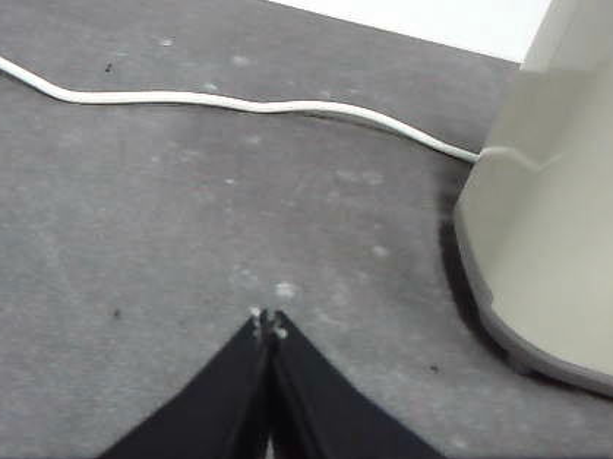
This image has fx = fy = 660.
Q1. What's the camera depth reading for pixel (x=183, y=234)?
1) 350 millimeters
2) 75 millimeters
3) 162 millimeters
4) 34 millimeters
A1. 1)

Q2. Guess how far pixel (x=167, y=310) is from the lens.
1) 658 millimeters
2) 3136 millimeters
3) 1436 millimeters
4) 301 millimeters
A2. 4)

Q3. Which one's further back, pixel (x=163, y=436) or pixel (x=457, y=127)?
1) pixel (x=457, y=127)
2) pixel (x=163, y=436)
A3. 1)

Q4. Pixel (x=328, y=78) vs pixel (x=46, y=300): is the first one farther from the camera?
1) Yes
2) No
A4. 1)

